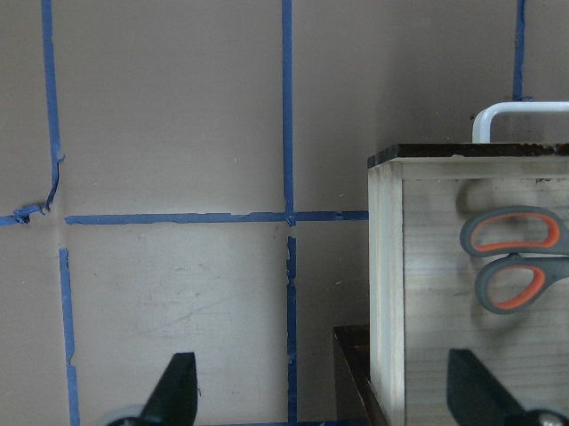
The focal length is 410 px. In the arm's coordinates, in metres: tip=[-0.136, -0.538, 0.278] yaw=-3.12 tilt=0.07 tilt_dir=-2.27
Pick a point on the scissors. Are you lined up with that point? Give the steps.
Scissors: at (511, 267)
Spot straight below the gripper: (287, 252)
Gap right in the image ~ 0.172 m
Gap up in the image ~ 0.002 m
Image right, in the arm's axes = (cos(yaw), sin(yaw)) = (cos(-3.12), sin(-3.12)) = (-1.000, -0.022)
Image up, in the arm's axes = (-sin(yaw), cos(yaw)) = (0.022, -1.000)
Move = gap right * image right + gap up * image up = 0.172 * (-1.000, -0.022) + 0.002 * (0.022, -1.000) = (-0.172, -0.006) m
Goal = tip + move = (-0.136, -0.538) + (-0.172, -0.006) = (-0.308, -0.544) m
Length of the move = sqrt((-0.172)**2 + (-0.006)**2) = 0.172 m
Lined up (within 0.02 m)? 0.172 >= 0.02, so no
